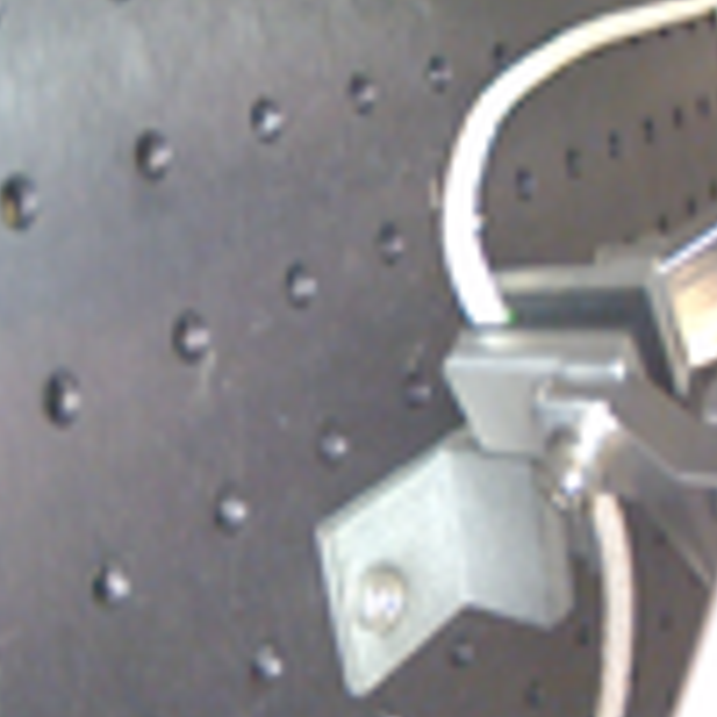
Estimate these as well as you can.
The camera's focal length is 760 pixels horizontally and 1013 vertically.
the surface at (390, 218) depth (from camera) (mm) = 159
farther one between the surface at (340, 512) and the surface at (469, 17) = surface at (469, 17)
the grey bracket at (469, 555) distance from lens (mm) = 167
